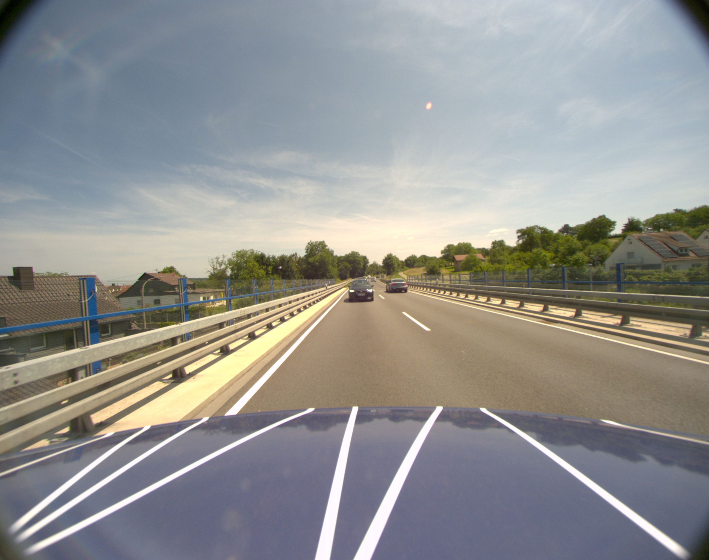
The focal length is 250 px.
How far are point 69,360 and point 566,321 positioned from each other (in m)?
23.9

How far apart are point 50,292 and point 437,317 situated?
27034mm

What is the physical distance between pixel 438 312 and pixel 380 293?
1444 centimetres

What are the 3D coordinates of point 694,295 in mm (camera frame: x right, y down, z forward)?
(45620, 1719, 33495)

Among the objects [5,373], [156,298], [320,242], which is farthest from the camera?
[320,242]

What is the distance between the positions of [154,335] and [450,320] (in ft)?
70.6

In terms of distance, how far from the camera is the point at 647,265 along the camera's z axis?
41634 mm

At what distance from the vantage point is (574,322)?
742 centimetres

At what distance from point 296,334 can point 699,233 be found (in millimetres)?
78242

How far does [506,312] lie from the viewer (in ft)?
33.2

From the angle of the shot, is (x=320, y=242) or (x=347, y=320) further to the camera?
(x=320, y=242)

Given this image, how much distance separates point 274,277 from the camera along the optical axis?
4521cm

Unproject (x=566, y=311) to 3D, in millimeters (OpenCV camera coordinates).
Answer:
(7659, 1042, 9046)

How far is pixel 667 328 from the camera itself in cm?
611

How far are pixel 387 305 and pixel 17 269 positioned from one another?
25376 mm

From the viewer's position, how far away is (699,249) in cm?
4072

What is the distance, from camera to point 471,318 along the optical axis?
9.41m

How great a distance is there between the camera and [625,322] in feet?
20.8

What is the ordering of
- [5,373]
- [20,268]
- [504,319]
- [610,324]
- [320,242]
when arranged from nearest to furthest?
[610,324], [504,319], [5,373], [20,268], [320,242]

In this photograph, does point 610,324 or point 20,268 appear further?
point 20,268

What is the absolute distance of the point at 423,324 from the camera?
27.8 ft

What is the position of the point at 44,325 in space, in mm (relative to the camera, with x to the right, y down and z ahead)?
(-19499, 2700, 15618)

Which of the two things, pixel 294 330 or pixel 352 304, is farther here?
pixel 352 304
